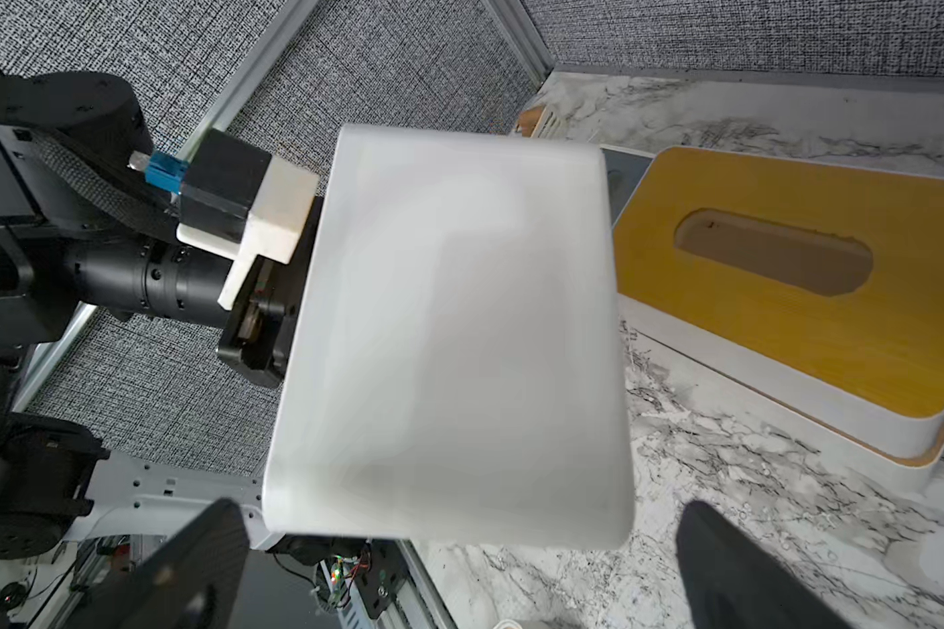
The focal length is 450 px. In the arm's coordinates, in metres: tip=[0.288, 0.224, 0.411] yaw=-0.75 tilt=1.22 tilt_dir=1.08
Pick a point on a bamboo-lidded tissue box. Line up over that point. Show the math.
Bamboo-lidded tissue box: pixel (825, 280)
Going straight down, the gripper lands at: (532, 553)
Offset right in the picture ≈ 0.113 m
Offset up in the picture ≈ 0.145 m
Picture right, in the arm's axes = (cos(yaw), sin(yaw)) = (cos(-0.75), sin(-0.75)) = (0.732, -0.682)
Picture up, in the arm's axes = (-sin(yaw), cos(yaw)) = (0.682, 0.732)
Move = offset right · picture right + offset up · picture up = 0.113 · (0.732, -0.682) + 0.145 · (0.682, 0.732) = (0.182, 0.029) m
New position = tip + move = (0.288, 0.224) + (0.182, 0.029) = (0.470, 0.253) m
Length of the move = √(0.182² + 0.029²) = 0.184 m
Lined up before the move (within 0.02 m)? 0.184 ≥ 0.02, so no
